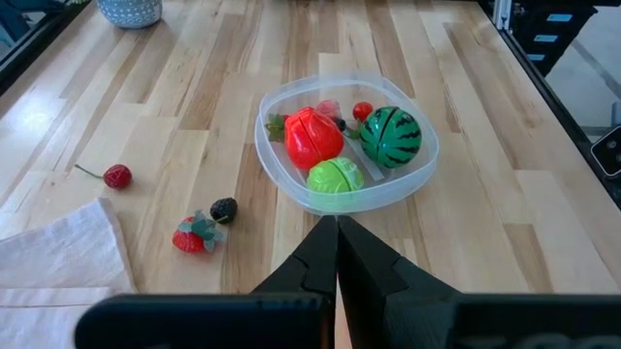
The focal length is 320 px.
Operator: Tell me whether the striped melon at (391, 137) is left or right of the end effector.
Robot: right
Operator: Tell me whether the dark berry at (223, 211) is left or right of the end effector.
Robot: left
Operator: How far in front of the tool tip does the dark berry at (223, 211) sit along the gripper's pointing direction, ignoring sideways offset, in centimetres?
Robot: 16.4
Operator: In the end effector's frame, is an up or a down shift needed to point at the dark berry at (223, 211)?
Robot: down
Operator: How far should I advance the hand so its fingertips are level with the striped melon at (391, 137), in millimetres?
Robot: 196
